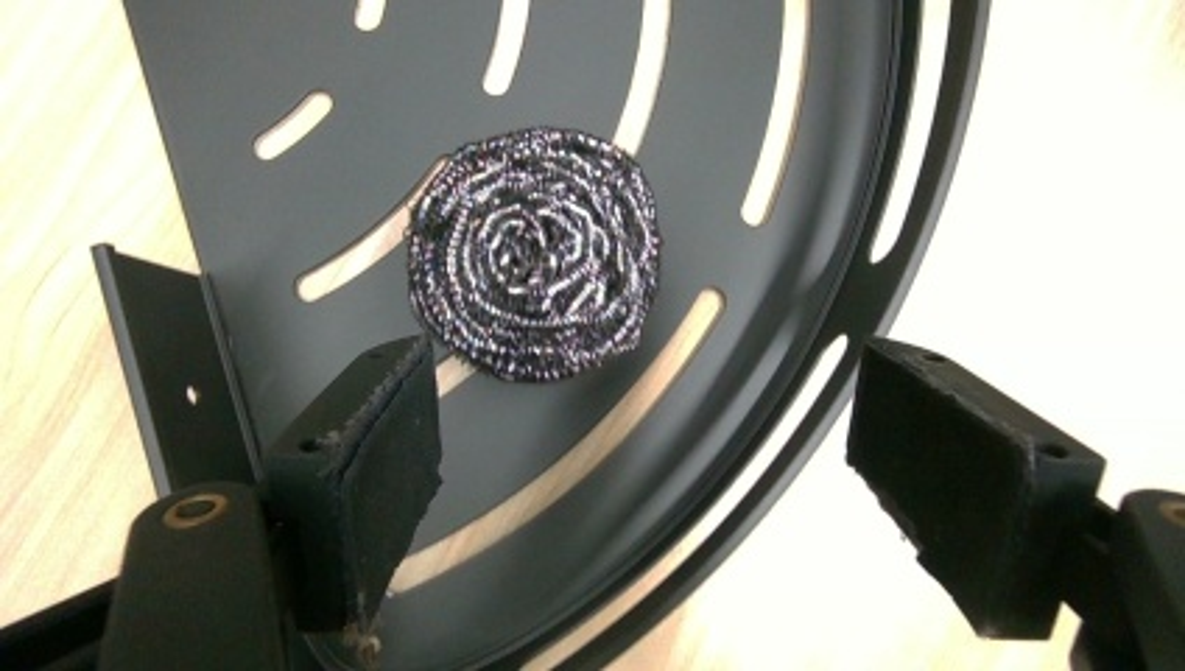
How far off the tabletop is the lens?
16.6 cm
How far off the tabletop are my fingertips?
5.3 cm
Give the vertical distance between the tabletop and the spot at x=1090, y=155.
0.0 cm
